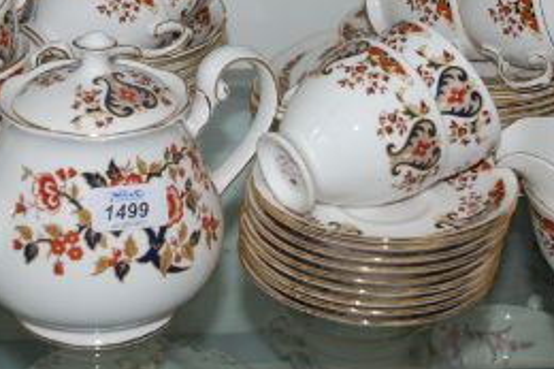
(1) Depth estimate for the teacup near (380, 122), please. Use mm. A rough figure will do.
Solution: 994 millimeters
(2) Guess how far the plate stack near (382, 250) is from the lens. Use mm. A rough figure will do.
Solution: 994 millimeters
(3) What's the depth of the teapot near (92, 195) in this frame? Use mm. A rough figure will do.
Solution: 934 millimeters
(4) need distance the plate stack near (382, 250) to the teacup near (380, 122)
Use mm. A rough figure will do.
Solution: 68 millimeters
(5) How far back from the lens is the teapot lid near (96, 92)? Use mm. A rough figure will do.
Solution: 949 millimeters
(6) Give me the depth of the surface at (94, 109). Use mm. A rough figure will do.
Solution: 941 millimeters
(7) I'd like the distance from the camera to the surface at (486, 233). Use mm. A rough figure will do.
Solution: 1021 millimeters
